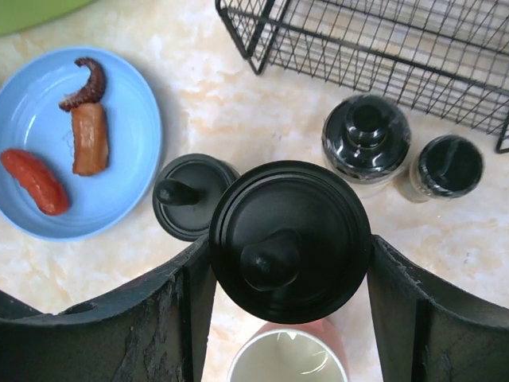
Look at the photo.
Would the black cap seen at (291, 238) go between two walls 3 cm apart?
no
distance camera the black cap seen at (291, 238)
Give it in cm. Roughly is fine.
about 11 cm
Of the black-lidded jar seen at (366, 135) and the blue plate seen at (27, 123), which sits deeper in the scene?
the blue plate
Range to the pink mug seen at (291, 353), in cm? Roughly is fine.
about 30 cm
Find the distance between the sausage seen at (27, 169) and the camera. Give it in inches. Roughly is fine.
about 13 in
